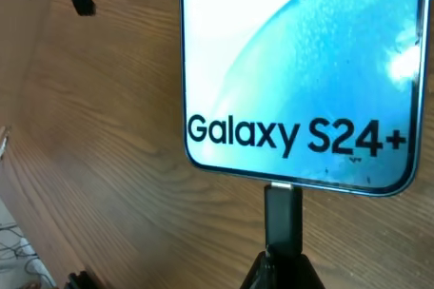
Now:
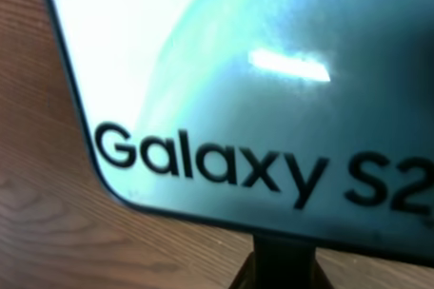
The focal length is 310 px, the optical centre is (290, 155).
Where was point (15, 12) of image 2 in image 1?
[173, 32]
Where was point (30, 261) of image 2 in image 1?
[168, 211]
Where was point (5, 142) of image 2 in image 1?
[159, 124]
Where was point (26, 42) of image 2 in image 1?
[177, 52]
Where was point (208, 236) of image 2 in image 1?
hidden
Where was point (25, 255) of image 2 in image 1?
[165, 206]
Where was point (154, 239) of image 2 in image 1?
[254, 201]
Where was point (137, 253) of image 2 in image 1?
[240, 211]
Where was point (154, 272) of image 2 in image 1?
[252, 227]
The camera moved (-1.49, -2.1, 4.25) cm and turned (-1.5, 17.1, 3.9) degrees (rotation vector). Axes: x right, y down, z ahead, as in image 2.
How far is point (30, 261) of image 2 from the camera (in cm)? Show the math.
In image 1: (168, 211)
Lens distortion: small
Without the rotation = (168, 211) rotated by (1.5, -17.1, -3.9) degrees = (49, 225)
Disparity in y = 225 - 261 = -36 px
Pixels from centre = 225 - 155 = 70 px
Depth = (focal length * move down - pixels from centre * move ahead) / disparity = (310 * (-2.1) - 70 * 4.25) / (-36) = (-651 - 297.5) / (-36) = -948.5 / (-36) = 26.3 cm
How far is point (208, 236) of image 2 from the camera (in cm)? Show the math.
In image 1: hidden, so can't triangulate
Depth ~ 22.0 cm
